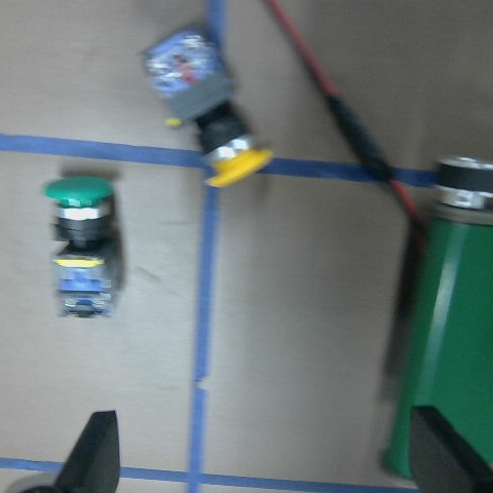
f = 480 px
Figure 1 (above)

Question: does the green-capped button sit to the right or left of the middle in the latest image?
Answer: left

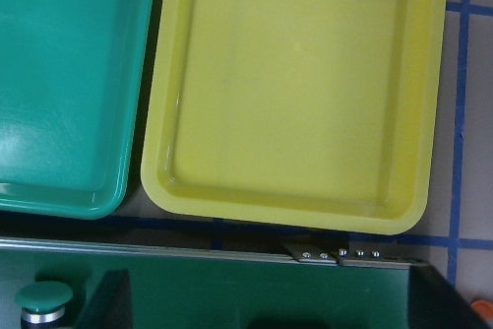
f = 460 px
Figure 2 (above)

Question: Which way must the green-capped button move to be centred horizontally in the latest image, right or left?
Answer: right

